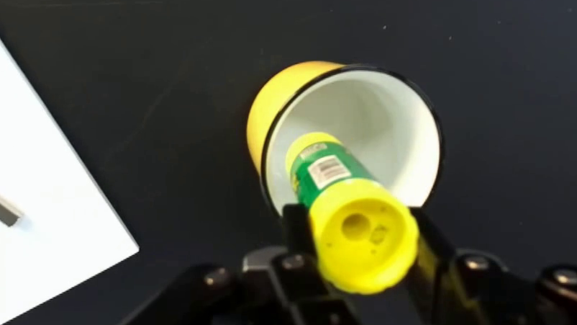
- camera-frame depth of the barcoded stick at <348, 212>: 0.162 m
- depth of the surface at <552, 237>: 0.416 m
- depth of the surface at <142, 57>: 0.312 m
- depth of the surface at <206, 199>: 0.345 m
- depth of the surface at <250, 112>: 0.327 m
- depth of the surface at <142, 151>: 0.327 m
